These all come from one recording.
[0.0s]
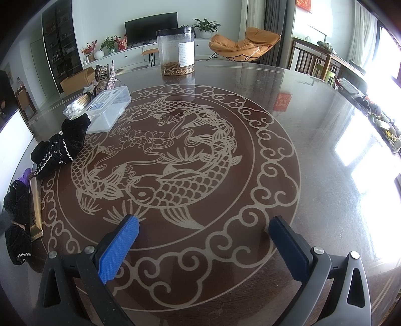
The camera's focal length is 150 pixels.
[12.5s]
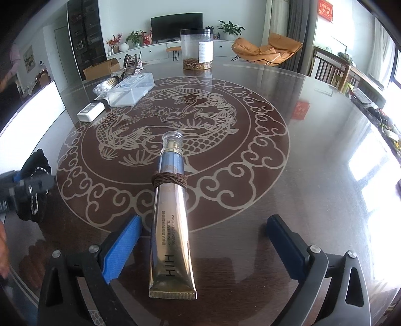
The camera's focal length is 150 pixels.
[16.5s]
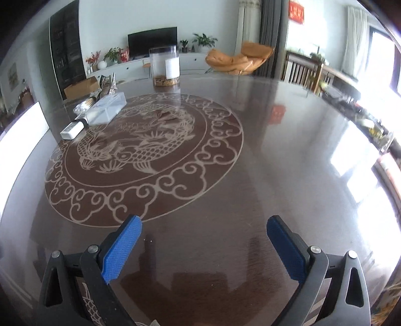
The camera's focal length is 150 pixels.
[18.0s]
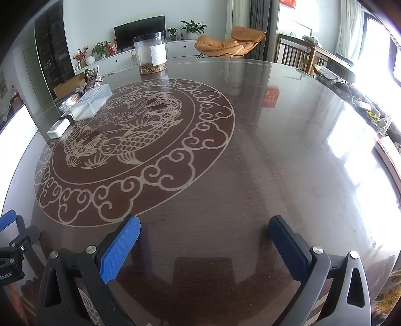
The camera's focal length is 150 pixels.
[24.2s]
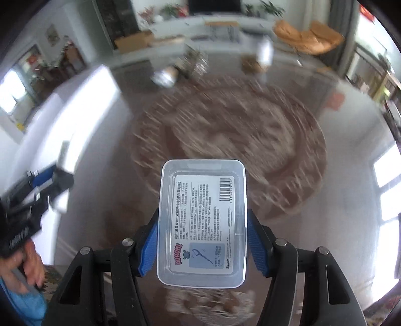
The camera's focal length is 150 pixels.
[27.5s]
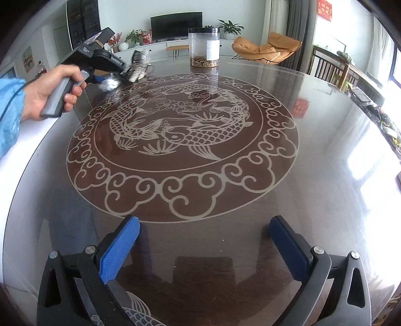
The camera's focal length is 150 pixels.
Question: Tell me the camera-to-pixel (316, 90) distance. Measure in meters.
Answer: approx. 0.325 metres

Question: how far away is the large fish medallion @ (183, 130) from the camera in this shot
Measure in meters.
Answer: approx. 0.186 metres

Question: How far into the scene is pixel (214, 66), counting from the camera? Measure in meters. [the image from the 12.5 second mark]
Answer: approx. 0.380 metres

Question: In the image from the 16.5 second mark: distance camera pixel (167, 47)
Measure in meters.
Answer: approx. 0.317 metres

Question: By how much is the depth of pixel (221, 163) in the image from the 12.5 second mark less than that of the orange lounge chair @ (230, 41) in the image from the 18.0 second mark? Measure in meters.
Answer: 1.212 metres

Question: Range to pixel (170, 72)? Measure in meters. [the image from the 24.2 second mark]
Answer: approx. 0.310 metres

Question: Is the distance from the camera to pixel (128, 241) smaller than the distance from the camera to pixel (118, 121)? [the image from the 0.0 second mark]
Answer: yes

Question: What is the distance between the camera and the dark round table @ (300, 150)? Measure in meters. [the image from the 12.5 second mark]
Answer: approx. 0.171 metres

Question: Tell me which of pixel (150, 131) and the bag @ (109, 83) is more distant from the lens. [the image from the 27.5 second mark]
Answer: the bag @ (109, 83)

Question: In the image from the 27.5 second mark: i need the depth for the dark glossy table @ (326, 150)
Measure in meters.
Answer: approx. 0.171 metres

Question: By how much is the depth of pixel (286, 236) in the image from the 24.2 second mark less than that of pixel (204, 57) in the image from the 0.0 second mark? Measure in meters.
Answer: 1.969 metres

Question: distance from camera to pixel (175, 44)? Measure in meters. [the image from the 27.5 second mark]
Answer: approx. 1.945 metres

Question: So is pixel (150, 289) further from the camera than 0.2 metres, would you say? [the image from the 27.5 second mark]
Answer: no

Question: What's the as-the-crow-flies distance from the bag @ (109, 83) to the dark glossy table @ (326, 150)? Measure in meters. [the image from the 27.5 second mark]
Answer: approx. 0.445 metres

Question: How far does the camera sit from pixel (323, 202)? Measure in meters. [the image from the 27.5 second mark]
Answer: approx. 0.125 metres

